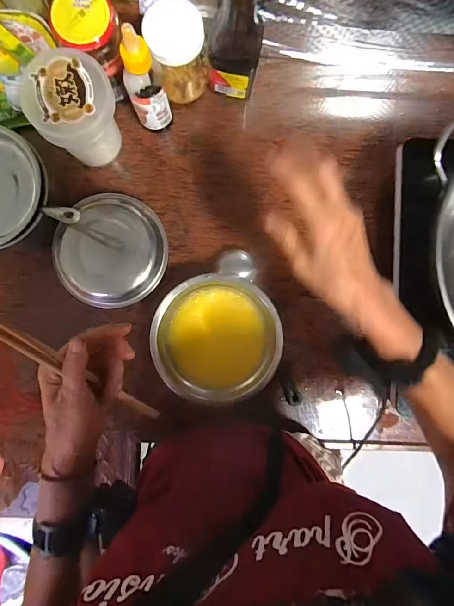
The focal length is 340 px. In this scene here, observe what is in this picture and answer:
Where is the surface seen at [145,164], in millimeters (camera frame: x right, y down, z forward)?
(-121, -205, 508)

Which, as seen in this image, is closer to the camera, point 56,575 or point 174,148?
point 56,575

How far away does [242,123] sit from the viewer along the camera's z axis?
20.43 inches

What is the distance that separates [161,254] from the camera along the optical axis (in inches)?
18.36

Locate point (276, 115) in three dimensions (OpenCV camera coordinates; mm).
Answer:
(74, -280, 513)

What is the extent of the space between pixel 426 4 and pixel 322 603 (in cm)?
62.2

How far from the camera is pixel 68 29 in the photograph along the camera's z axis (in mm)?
394

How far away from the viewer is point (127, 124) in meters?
0.512

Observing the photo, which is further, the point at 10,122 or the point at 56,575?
the point at 10,122

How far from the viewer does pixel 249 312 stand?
489mm

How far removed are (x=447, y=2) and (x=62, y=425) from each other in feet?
2.122

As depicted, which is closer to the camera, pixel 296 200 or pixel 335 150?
pixel 296 200

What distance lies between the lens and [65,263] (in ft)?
1.495

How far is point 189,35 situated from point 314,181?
29.6 centimetres

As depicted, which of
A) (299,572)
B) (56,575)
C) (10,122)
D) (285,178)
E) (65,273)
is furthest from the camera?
(10,122)

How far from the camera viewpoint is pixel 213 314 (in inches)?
19.30

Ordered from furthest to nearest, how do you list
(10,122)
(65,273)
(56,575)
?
(10,122) → (65,273) → (56,575)

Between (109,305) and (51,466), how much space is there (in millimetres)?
225

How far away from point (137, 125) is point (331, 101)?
300 millimetres

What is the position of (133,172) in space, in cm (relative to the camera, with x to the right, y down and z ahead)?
(-14.1, -19.6, 51.6)

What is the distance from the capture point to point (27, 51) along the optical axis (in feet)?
1.339

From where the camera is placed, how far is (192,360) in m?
0.489

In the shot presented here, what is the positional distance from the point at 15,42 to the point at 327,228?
41.8cm
